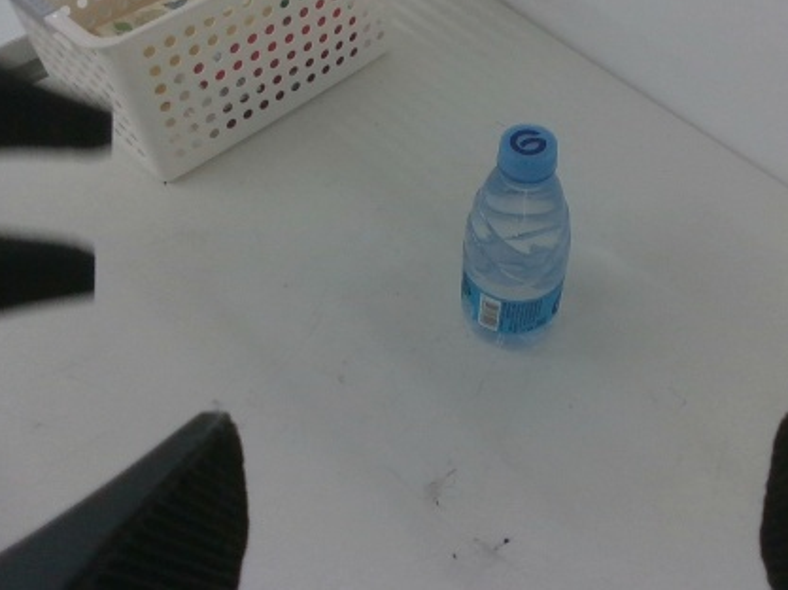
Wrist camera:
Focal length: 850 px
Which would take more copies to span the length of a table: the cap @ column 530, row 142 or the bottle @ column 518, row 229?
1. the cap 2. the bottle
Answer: 1. the cap
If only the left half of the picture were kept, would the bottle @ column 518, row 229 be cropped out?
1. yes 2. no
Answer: 1. yes
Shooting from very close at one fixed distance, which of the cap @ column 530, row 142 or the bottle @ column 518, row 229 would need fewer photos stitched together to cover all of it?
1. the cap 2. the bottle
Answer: 1. the cap
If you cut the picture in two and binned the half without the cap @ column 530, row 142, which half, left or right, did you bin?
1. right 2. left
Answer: 2. left
